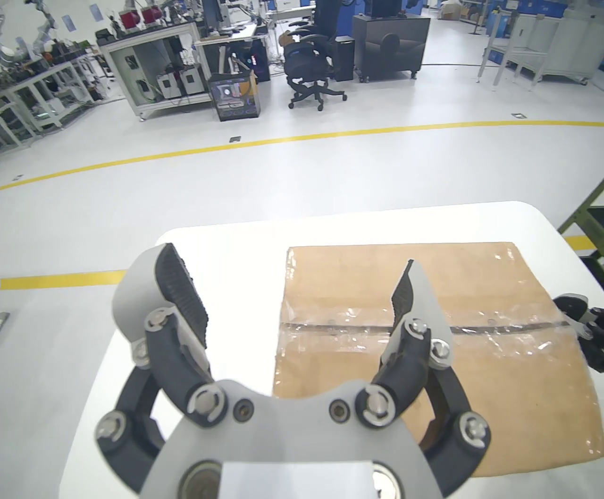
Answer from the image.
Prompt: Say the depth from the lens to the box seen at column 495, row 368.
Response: It's 204 mm away.

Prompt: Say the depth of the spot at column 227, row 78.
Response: It's 2357 mm away.

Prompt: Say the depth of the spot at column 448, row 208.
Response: It's 566 mm away.

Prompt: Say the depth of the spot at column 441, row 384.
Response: It's 76 mm away.

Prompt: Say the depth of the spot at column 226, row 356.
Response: It's 399 mm away.

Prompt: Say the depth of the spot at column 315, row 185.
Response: It's 1712 mm away.

